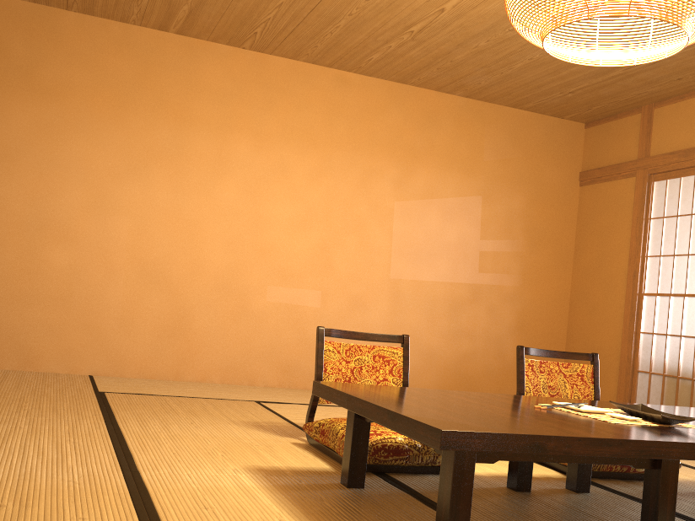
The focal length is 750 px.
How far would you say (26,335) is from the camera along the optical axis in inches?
196

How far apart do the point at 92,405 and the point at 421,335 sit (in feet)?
9.71

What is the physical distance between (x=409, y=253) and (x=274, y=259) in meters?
1.13

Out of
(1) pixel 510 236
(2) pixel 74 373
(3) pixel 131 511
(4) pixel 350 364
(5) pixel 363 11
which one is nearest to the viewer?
(3) pixel 131 511

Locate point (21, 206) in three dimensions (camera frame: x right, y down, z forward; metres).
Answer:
(-2.21, -0.37, 5.00)

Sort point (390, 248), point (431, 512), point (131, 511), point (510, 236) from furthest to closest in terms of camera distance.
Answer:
point (510, 236) → point (390, 248) → point (431, 512) → point (131, 511)

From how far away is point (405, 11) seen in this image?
4647mm

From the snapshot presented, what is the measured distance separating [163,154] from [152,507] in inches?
142

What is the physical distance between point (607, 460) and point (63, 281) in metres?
3.97

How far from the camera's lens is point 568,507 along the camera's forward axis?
9.05 ft

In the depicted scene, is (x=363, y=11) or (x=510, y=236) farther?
(x=510, y=236)

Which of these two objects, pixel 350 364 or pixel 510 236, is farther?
pixel 510 236

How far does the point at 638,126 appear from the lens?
20.1ft

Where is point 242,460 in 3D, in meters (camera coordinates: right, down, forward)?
(-0.41, 0.79, 2.92)

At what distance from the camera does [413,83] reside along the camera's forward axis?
6032mm

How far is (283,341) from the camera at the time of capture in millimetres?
5653

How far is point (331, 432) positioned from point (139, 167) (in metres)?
2.94

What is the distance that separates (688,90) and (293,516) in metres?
4.76

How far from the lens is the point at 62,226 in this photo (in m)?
5.09

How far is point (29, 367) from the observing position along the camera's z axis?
499 centimetres

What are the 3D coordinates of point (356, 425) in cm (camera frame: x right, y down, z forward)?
(3, 59, 268)

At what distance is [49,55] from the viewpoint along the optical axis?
5093 millimetres
